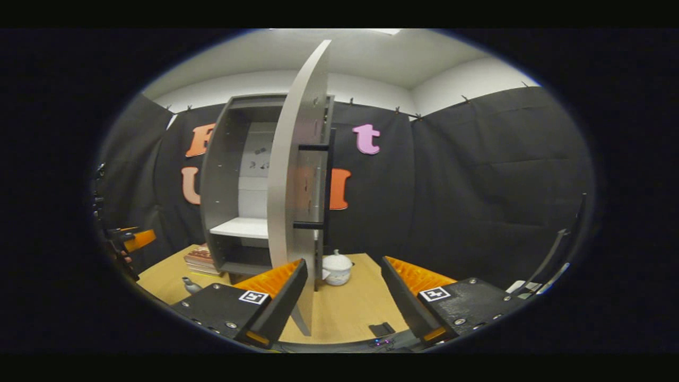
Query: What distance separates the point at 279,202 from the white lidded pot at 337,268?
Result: Around 65.2 cm
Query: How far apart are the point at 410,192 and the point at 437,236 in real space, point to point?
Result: Around 40.3 cm
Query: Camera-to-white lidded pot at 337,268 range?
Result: Around 67.1 cm
